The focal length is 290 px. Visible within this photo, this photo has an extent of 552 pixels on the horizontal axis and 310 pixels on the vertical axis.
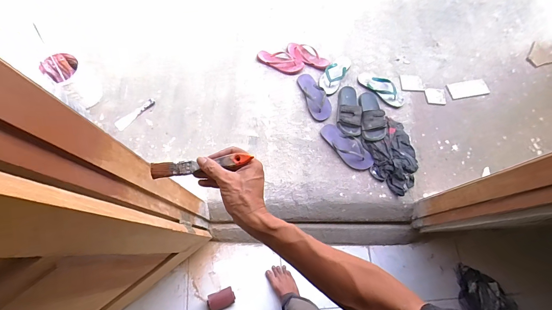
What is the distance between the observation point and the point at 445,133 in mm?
1275

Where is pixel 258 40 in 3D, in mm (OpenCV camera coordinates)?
(-94, -612, 1556)

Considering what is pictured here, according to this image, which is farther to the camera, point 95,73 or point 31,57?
point 95,73

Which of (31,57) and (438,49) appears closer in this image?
(31,57)

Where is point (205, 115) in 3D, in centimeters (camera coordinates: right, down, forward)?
(-32.8, -18.3, 134.9)

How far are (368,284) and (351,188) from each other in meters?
0.861

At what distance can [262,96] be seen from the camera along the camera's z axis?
1.368 m

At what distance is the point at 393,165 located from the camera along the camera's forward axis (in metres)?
1.212

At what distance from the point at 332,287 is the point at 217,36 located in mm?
1455

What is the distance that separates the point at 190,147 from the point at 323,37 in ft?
3.016

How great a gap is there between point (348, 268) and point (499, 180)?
0.602 m

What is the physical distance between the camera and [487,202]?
2.783 ft

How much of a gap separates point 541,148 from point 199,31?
1684mm

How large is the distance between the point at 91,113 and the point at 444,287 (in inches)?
67.06

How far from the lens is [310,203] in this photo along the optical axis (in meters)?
1.211

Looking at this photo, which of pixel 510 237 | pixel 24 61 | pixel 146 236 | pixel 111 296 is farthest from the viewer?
pixel 510 237

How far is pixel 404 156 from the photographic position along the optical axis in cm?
123.3

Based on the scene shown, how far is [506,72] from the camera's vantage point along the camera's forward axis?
1346mm

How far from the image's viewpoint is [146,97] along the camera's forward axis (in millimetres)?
1371

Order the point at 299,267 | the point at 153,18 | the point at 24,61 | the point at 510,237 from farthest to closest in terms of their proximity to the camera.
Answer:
the point at 153,18, the point at 510,237, the point at 24,61, the point at 299,267

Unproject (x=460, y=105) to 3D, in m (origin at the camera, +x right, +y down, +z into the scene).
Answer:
(0.825, -0.223, 1.303)

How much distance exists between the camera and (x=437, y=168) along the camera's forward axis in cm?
123.0

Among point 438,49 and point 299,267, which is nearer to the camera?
point 299,267
